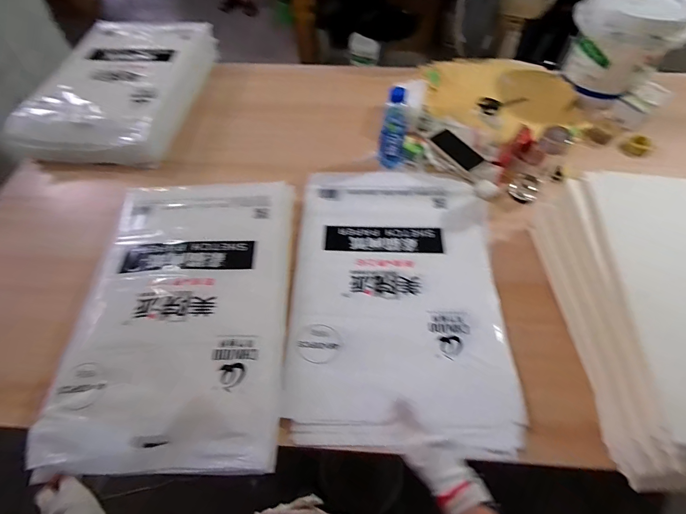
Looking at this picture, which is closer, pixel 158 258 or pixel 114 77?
pixel 158 258

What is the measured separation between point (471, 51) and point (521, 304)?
0.995m

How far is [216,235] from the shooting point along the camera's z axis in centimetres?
76.1

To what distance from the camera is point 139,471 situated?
0.559m

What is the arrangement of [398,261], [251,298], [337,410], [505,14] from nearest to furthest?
[337,410]
[251,298]
[398,261]
[505,14]

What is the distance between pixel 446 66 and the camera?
1169 mm

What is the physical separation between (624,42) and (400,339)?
0.992 meters

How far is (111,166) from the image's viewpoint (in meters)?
0.902

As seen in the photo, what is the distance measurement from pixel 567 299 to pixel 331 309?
45.9cm

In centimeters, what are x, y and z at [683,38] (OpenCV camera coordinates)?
(88.8, -57.1, 91.0)

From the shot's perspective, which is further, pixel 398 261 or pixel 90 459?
pixel 398 261

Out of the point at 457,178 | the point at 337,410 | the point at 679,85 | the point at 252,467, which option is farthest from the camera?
the point at 679,85

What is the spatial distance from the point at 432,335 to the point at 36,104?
45.29 inches

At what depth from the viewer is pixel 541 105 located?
3.302ft

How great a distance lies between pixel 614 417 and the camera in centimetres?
56.1

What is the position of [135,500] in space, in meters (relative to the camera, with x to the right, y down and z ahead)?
(-0.546, 0.642, 0.919)

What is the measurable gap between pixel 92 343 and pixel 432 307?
25.62 inches

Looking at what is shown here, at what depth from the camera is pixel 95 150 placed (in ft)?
3.064

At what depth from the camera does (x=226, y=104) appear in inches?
42.17

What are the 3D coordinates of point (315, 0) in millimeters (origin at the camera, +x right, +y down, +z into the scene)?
(-169, -1609, 2192)

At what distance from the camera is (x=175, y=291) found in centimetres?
67.4

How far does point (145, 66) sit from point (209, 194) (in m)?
0.557

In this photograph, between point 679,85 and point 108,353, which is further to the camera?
point 679,85
